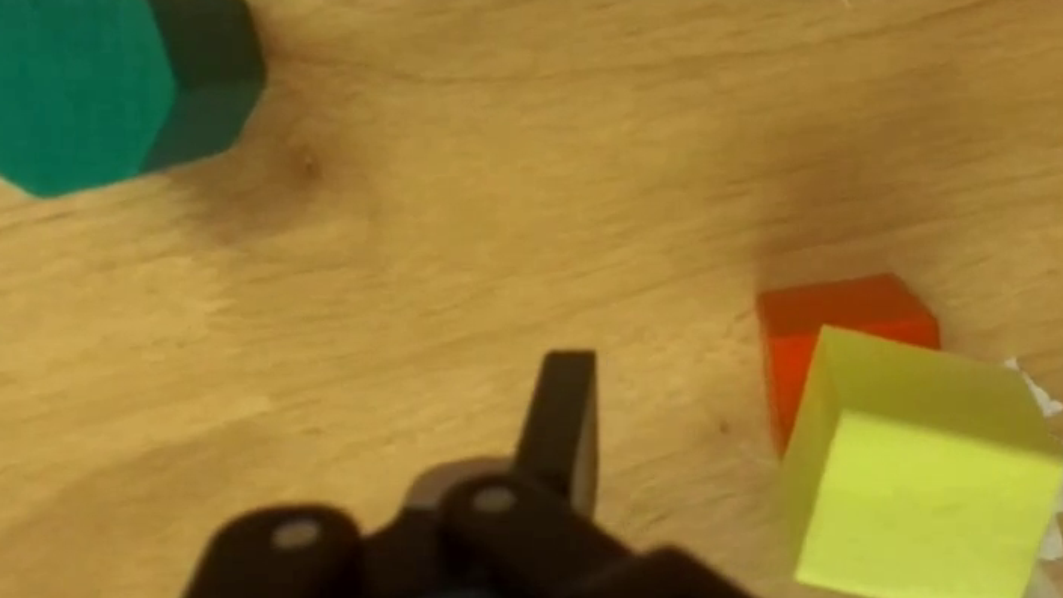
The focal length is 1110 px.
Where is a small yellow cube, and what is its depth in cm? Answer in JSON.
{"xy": [929, 482], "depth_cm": 15.3}
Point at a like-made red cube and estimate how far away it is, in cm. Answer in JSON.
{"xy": [801, 342], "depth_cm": 18.3}
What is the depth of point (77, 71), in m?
0.165
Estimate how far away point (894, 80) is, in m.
0.206
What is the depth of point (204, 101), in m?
0.179
